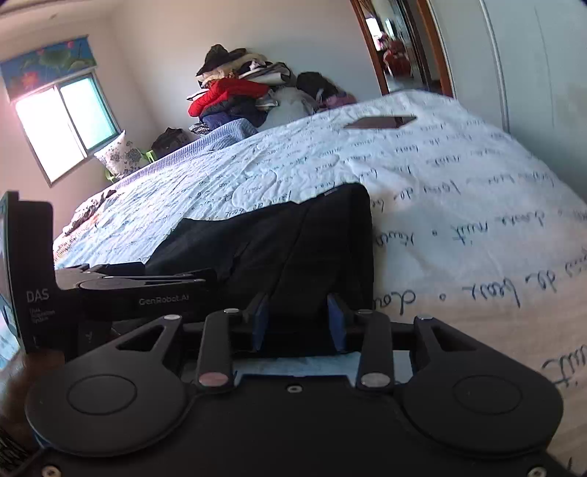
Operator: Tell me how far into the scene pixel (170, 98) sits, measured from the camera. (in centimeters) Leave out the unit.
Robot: 273.9
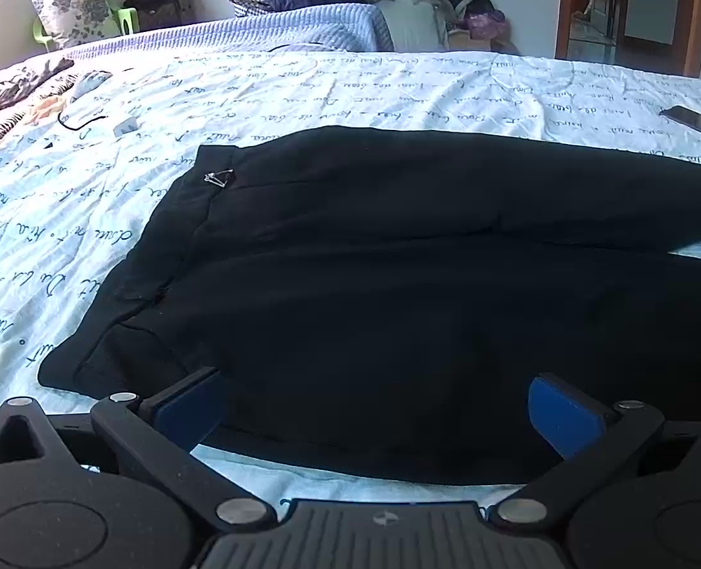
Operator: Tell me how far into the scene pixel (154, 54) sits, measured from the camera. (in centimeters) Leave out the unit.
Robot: 128.0
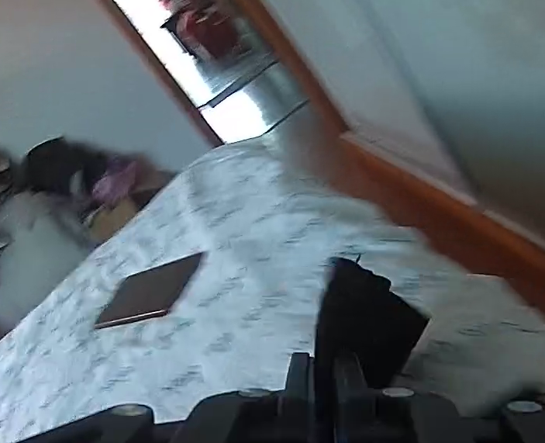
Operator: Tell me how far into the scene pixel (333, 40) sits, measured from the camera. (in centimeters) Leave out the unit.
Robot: 123.1
